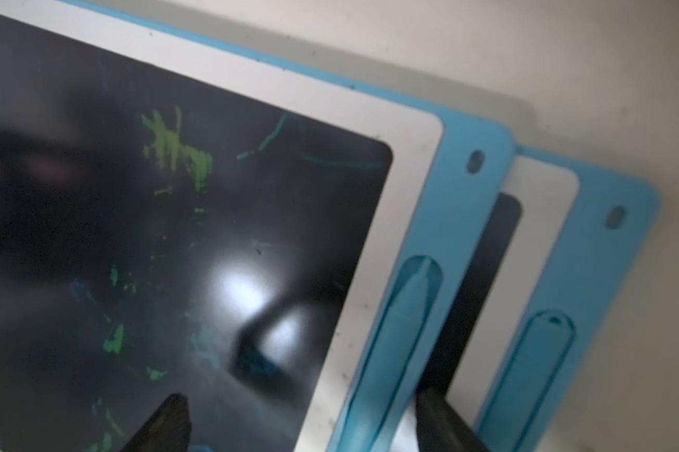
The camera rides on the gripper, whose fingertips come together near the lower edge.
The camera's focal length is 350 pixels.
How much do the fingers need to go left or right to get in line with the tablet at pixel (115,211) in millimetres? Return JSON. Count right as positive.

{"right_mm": -60}

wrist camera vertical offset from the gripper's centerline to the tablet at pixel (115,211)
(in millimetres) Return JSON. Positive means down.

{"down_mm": -41}

